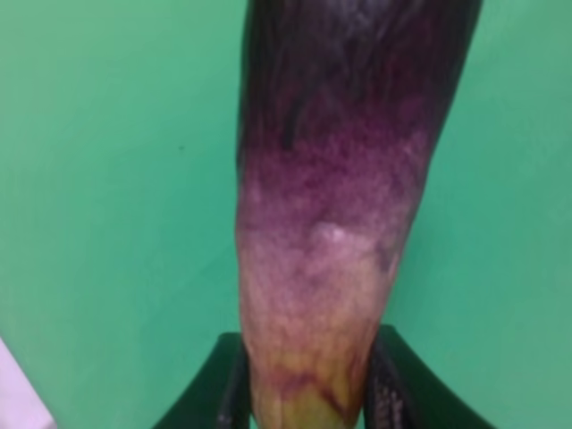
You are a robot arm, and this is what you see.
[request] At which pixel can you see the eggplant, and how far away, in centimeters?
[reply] <344, 180>, 9.2cm
